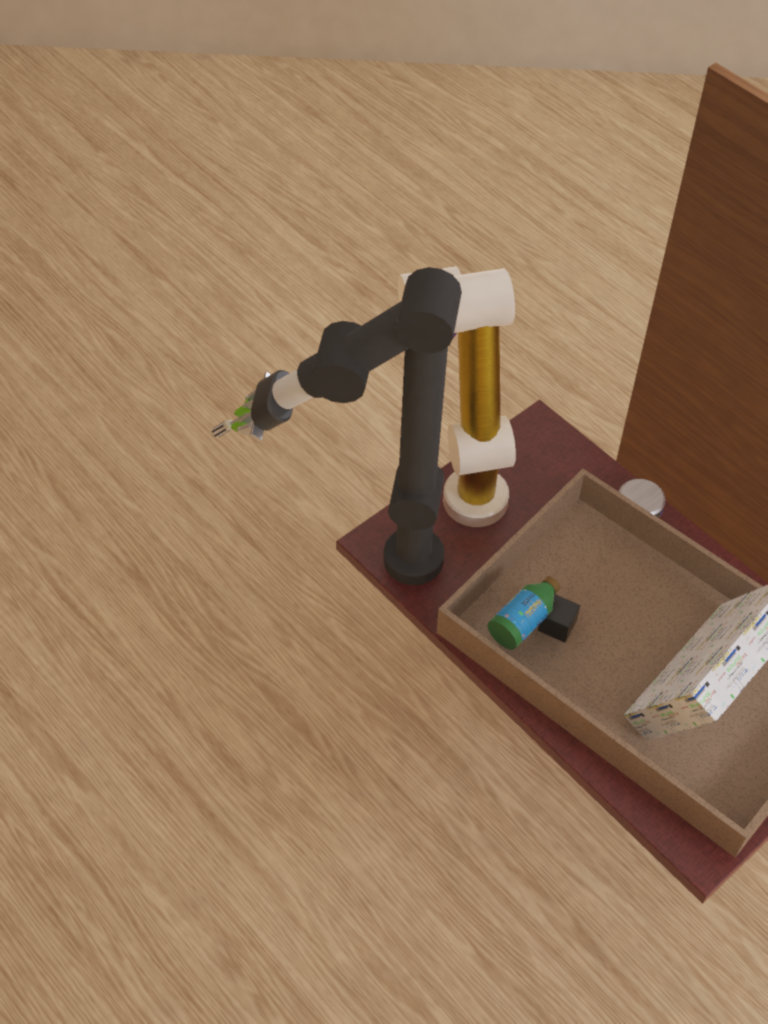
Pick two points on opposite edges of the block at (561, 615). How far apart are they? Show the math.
Real span ≈ 6.8 cm
Edges: (551, 636), (569, 600)
Span in the image = √((569 - 551)² + (636 - 600)²) = 40 px
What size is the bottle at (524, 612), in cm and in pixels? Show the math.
Real span ≈ 14.7 cm
Edges: (496, 641), (556, 580)
Span in the image = √((556 - 496)² + (641 - 580)²) = 86 px
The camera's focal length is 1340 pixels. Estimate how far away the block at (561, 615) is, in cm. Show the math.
Distance = focal length · real span / span in the image = 1340 · 6.8 / 40 = 227.8 cm
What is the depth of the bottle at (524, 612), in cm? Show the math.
Distance = focal length · real span / span in the image = 1340 · 14.7 / 86 = 229.0 cm
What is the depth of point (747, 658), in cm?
203.0
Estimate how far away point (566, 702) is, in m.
2.12
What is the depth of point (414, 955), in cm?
265.0
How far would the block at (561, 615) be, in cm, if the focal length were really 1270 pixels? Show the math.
Distance = focal length · real span / span in the image = 1270 · 6.8 / 40 = 215.9 cm
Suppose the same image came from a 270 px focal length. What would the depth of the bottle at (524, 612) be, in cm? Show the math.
Distance = focal length · real span / span in the image = 270 · 14.7 / 86 = 46.2 cm
